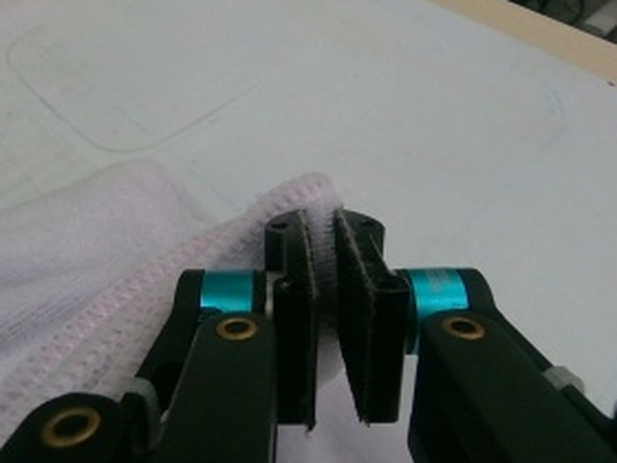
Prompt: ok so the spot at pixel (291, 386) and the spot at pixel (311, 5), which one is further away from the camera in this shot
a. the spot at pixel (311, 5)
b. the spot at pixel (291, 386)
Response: a.

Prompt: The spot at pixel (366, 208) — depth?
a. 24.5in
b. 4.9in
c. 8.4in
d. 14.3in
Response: c.

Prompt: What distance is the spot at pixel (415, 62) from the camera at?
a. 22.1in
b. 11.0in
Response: b.

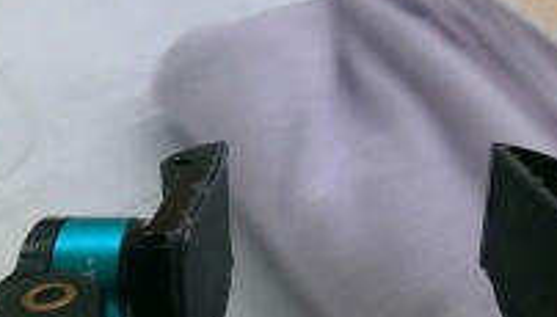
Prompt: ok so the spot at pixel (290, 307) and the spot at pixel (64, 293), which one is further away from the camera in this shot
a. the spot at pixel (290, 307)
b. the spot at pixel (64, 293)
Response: a.

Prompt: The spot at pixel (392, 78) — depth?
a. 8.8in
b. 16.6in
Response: a.

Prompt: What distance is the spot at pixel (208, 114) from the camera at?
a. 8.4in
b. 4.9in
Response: a.

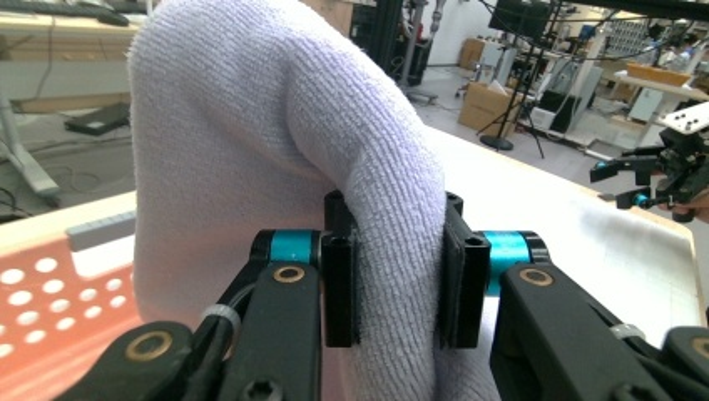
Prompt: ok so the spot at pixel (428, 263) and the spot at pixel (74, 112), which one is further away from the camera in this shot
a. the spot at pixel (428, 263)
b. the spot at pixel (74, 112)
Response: b.

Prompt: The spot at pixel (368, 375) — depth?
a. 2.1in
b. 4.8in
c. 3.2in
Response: c.

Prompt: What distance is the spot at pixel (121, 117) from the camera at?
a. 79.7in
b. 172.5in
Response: a.

